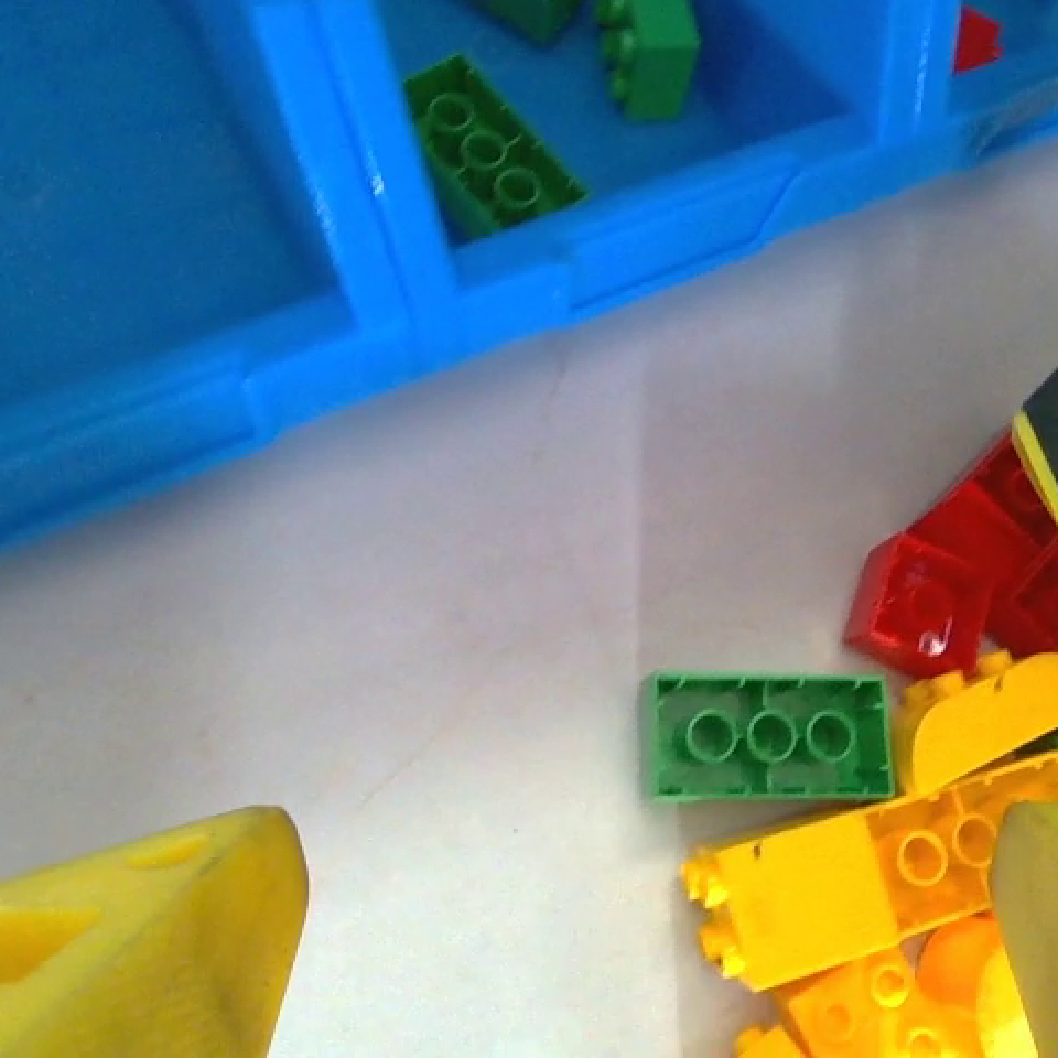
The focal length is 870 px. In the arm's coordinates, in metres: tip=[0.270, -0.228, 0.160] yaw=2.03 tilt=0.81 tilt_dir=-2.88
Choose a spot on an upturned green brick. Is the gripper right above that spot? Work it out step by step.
Upturned green brick: at (768, 737)
Going straight down, the gripper lands at: (538, 843)
Gap right in the picture ≈ 0.059 m
Gap up in the picture ≈ 0.027 m
Picture right, in the arm's axes = (cos(yaw), sin(yaw)) = (cos(2.03), sin(2.03)) = (-0.443, 0.896)
Picture up, in the arm's axes = (-sin(yaw), cos(yaw)) = (-0.896, -0.443)
Move = gap right · picture right + gap up · picture up = 0.059 · (-0.443, 0.896) + 0.027 · (-0.896, -0.443) = (-0.050, 0.041) m
New position = tip + move = (0.270, -0.228) + (-0.050, 0.041) = (0.220, -0.187) m
Distance to move = √((-0.050)² + 0.041²) = 0.065 m
Lined up (within 0.02 m)? 0.065 ≥ 0.02, so no
